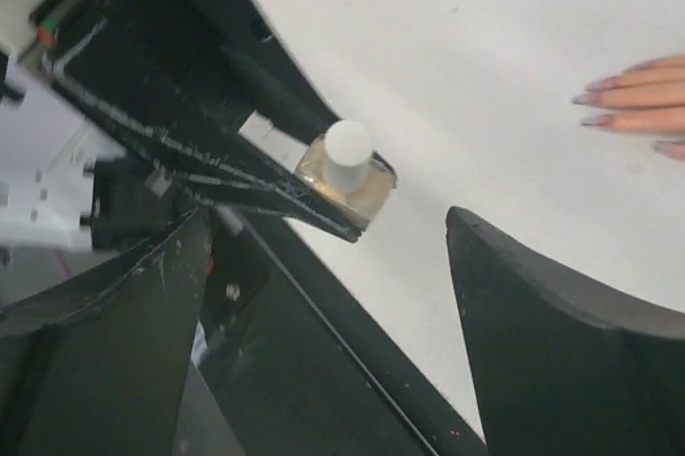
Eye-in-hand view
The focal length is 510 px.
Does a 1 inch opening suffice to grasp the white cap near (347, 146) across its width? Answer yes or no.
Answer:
Yes.
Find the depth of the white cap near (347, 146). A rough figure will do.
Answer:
Its depth is about 6 inches.
